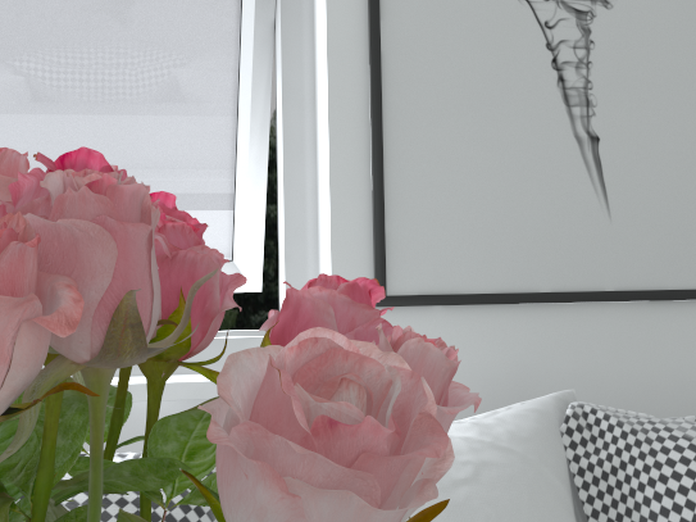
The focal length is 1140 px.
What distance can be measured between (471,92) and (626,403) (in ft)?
2.11

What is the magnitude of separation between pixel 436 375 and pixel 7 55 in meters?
2.00

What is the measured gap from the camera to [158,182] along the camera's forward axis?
2400 mm

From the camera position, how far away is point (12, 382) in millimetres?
312

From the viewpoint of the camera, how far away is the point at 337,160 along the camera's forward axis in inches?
80.2

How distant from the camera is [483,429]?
66.1 inches

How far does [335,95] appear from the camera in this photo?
2.04 metres

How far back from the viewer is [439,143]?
2.06m

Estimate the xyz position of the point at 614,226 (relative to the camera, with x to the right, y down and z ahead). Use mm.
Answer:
(498, -65, 2121)

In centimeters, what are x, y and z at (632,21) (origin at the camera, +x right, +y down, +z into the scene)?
(54, -46, 214)

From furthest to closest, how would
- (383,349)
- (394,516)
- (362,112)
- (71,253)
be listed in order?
1. (362,112)
2. (383,349)
3. (71,253)
4. (394,516)

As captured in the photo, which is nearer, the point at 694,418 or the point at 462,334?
the point at 694,418

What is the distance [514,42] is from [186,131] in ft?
2.33

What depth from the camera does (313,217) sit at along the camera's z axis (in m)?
2.16

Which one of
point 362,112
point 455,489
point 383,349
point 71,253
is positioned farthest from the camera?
point 362,112

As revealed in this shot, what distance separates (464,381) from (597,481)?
0.43m

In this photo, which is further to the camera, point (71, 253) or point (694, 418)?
point (694, 418)

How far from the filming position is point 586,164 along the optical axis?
2116mm

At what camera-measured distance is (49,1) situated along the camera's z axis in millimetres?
2184

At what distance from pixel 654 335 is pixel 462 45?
25.6 inches

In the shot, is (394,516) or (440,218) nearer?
(394,516)

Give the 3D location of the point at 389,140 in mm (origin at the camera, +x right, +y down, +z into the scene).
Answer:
(74, -218, 2048)

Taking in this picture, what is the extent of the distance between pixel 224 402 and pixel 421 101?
1819 mm
